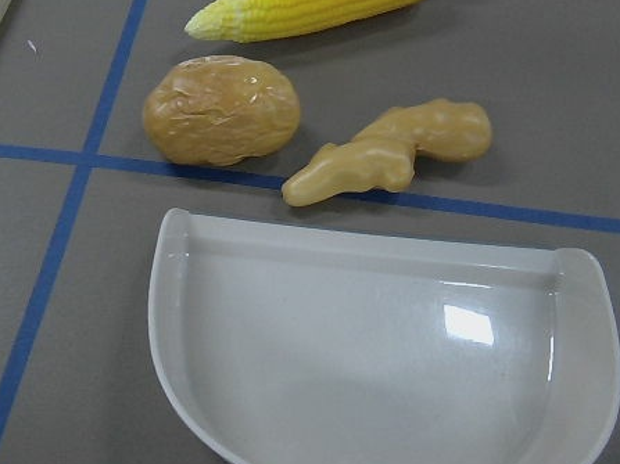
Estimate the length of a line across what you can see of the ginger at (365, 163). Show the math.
True span ≈ 13.2 cm
Endpoints: (285, 199), (484, 110)
Span in the image = √((484 − 285)² + (199 − 110)²) = 218 px
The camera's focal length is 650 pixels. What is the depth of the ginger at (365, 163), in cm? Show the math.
Distance = focal length × true span / span in the image = 650 × 13.2 / 218 = 39.4 cm
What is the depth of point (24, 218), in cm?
38.1
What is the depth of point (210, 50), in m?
0.450
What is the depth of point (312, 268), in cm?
36.5
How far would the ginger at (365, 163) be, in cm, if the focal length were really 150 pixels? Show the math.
Distance = focal length × true span / span in the image = 150 × 13.2 / 218 = 9.1 cm
